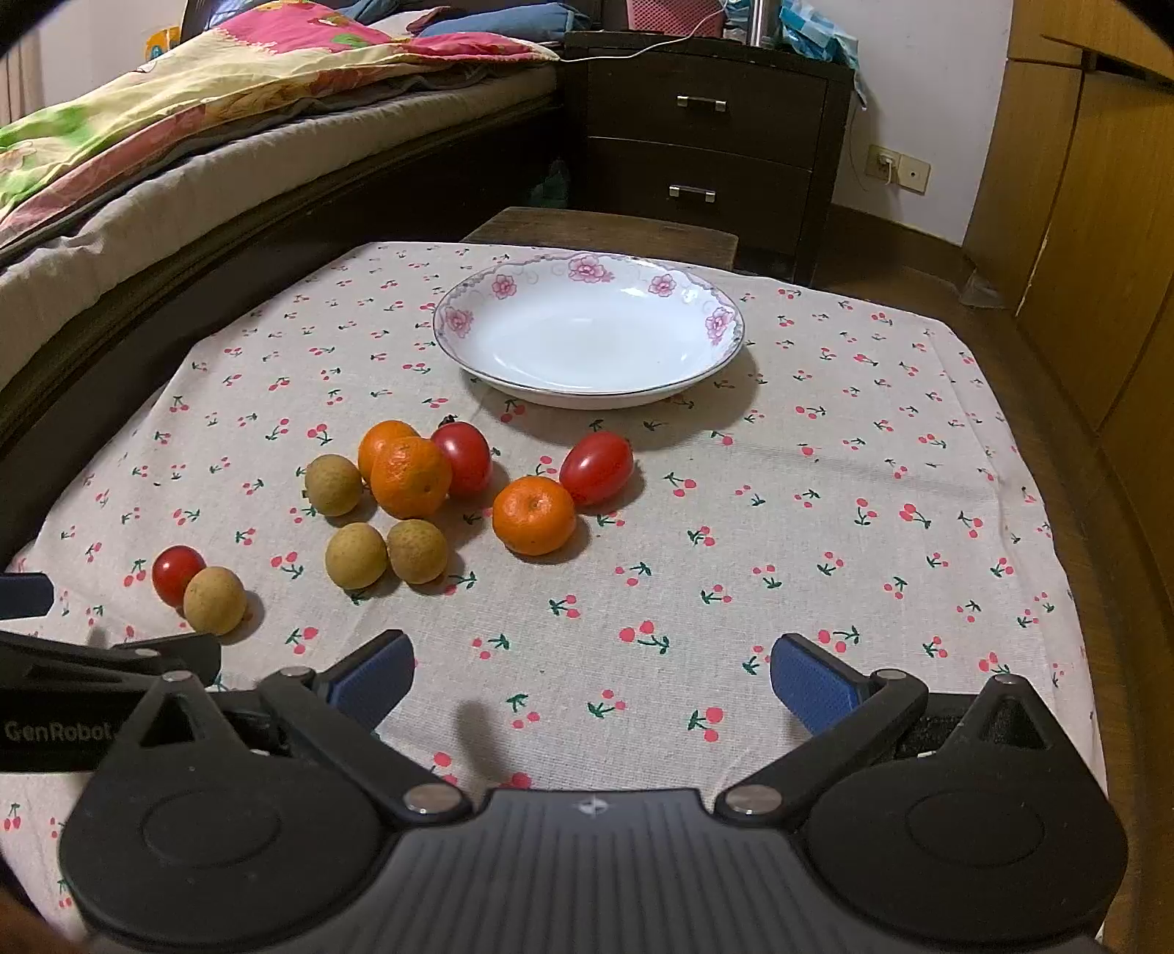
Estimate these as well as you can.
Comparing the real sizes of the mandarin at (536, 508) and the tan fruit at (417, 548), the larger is the mandarin.
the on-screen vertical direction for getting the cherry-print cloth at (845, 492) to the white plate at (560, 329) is up
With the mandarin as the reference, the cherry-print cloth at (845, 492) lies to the right in the picture.
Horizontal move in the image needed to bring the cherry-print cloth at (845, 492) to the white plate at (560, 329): left.
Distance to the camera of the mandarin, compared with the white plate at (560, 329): closer.
